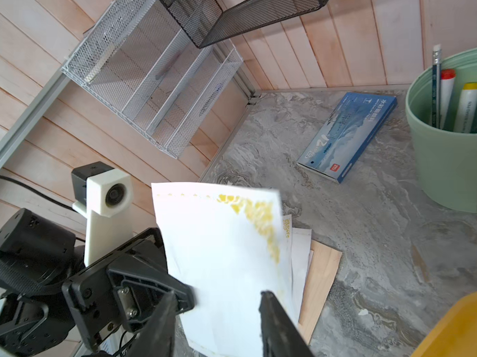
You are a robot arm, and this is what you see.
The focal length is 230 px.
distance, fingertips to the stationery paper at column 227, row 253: 5.9 centimetres.
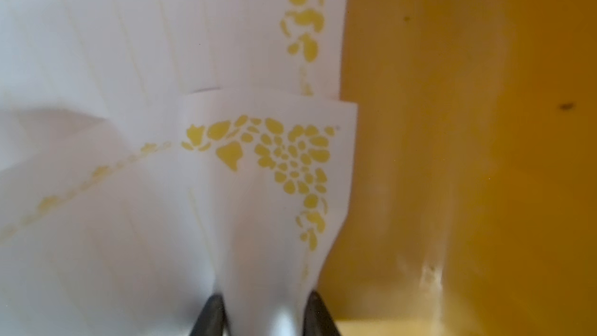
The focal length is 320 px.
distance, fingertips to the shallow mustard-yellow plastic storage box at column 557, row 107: 8.5 centimetres.
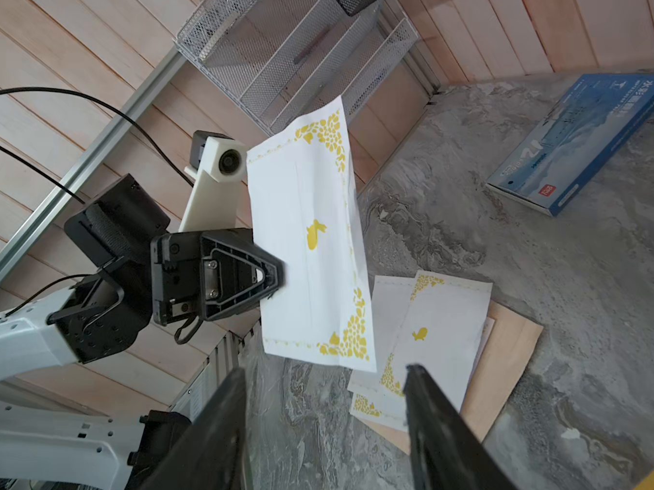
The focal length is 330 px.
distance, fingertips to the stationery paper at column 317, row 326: 11.2 centimetres.
